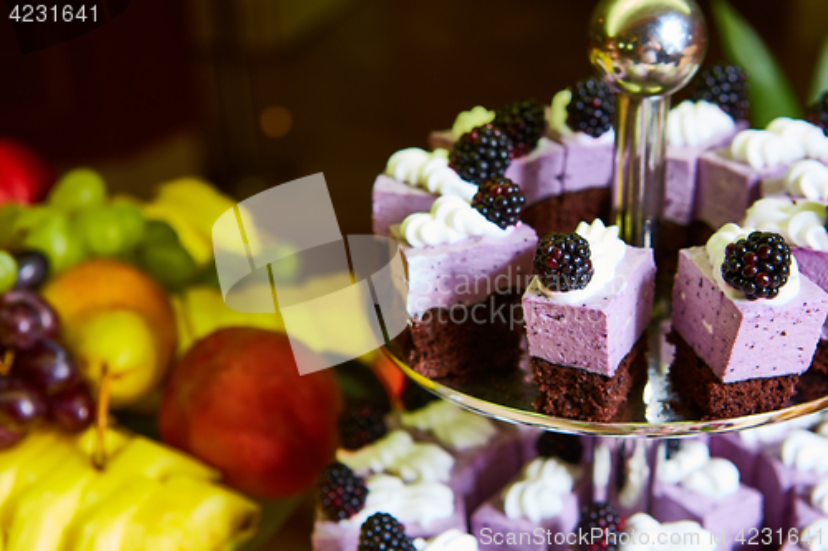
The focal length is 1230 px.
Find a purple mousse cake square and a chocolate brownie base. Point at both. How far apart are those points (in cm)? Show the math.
Purple mousse cake square: at (467, 301), depth ≈ 41.9 cm
Chocolate brownie base: at (724, 392), depth ≈ 38.6 cm
Offset in the image plane ≈ 8.4 cm
Depth offset = 41.9 - 38.6 = 3.3 cm
Straight-line distance = sqrt(offset in the image plane^2 + depth offset^2) = sqrt(8.4^2 + 3.3^2) = 9.0 cm
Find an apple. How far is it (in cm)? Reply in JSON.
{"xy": [252, 411], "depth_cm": 48.9}
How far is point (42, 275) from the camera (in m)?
0.509
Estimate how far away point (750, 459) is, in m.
0.464
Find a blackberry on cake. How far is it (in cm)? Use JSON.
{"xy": [757, 265], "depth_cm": 36.2}
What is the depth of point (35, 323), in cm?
47.7
